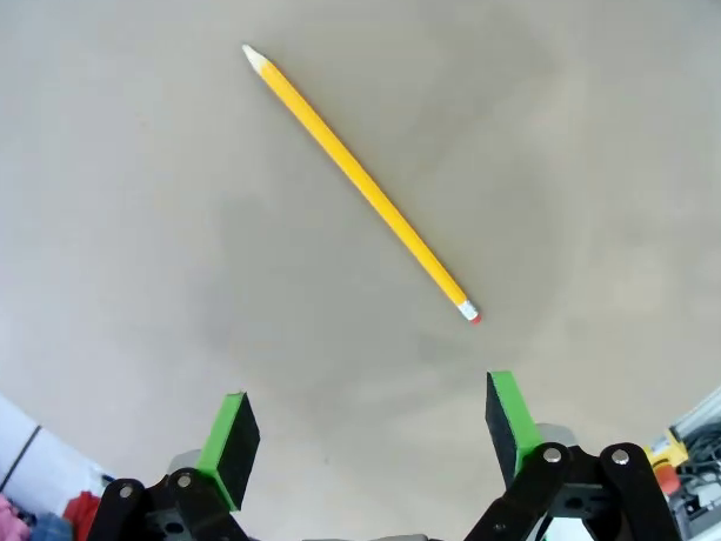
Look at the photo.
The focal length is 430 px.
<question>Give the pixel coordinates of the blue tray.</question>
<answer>No blue tray visible.</answer>
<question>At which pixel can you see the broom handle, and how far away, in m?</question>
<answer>Not found.</answer>
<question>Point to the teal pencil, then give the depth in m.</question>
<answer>Not visible.</answer>
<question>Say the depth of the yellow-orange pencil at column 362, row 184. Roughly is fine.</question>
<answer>0.20m.</answer>
